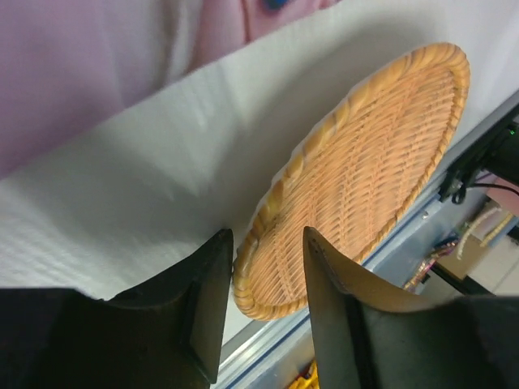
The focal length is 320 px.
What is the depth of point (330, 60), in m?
0.11
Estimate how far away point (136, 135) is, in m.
0.08
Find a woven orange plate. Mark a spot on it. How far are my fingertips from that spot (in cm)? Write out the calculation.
Where the fingertips would meet: at (265, 235), depth ~ 14.9 cm
Woven orange plate: at (361, 168), depth ~ 17.4 cm
Forward = object depth - fingertip depth = 17.4 - 14.9 = 2.5 cm
Right of the fingertips ~ 5.3 cm
Down from the fingertips ~ -3.4 cm
Total distance = sqrt(forward**2 + right**2 + down**2) = sqrt(2.5**2 + 5.3**2 + (-3.4)**2) = 6.8 cm
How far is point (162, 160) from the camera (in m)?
0.09
